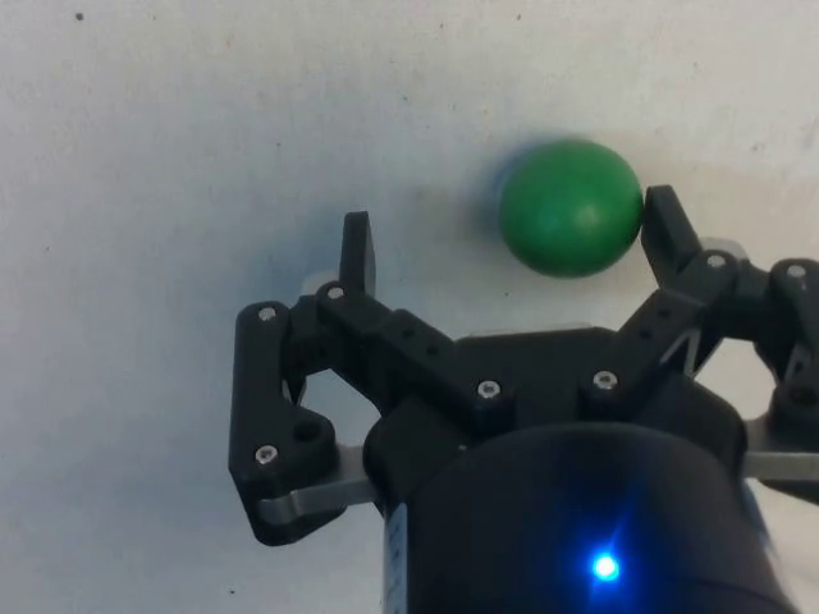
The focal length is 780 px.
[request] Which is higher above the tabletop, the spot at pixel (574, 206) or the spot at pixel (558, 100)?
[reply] spot at pixel (574, 206)
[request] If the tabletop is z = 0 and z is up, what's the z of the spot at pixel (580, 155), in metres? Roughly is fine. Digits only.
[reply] 0.02
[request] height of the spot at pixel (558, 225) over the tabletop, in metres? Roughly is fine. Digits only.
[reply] 0.04
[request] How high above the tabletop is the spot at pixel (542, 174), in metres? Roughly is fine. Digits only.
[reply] 0.03
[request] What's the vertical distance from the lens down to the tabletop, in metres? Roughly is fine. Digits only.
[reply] 0.23
